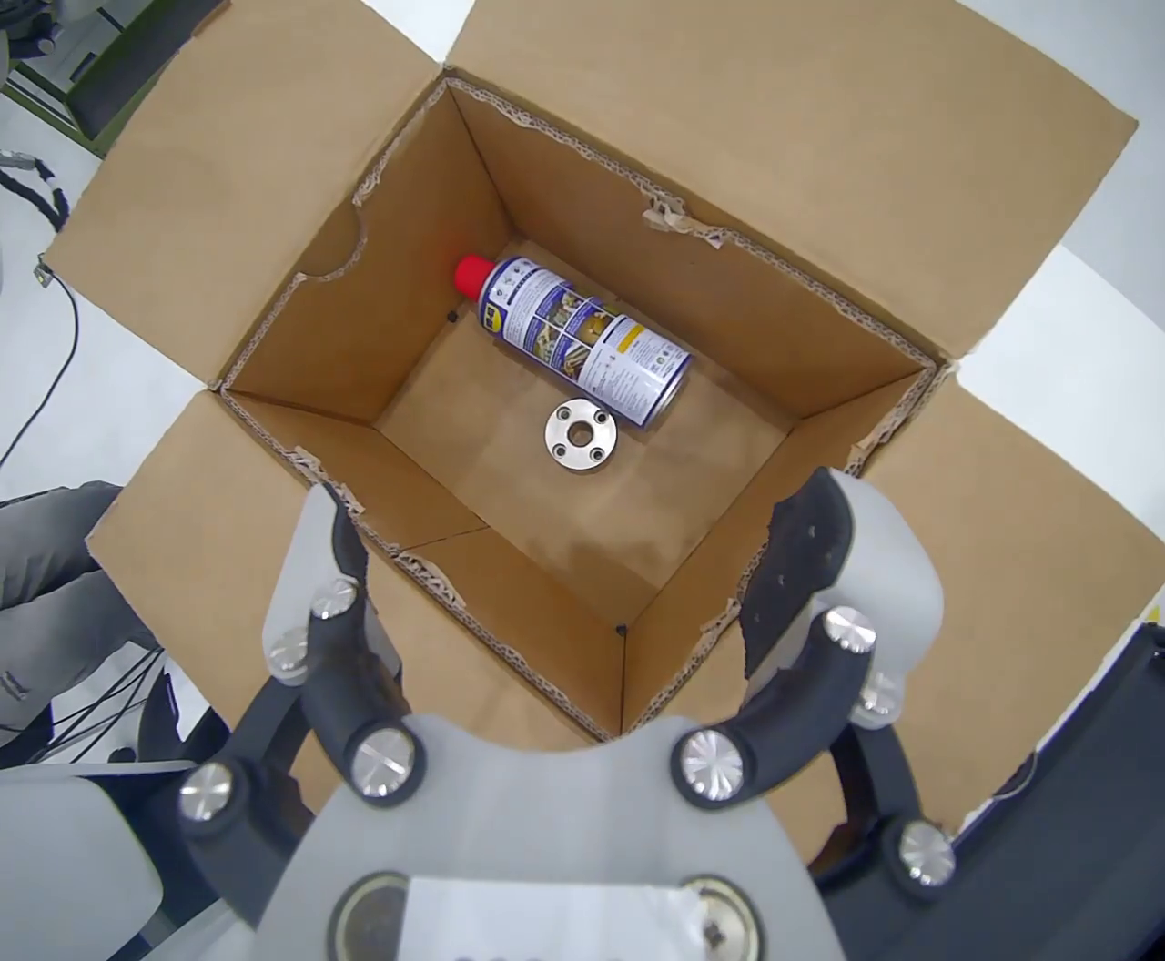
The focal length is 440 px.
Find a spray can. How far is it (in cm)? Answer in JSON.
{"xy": [633, 371], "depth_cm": 29.7}
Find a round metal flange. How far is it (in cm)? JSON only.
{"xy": [580, 431], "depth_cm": 36.3}
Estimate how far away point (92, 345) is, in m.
1.19
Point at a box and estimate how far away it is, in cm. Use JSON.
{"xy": [823, 195], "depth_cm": 19.1}
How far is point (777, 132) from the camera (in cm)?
19.3
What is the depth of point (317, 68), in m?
0.22
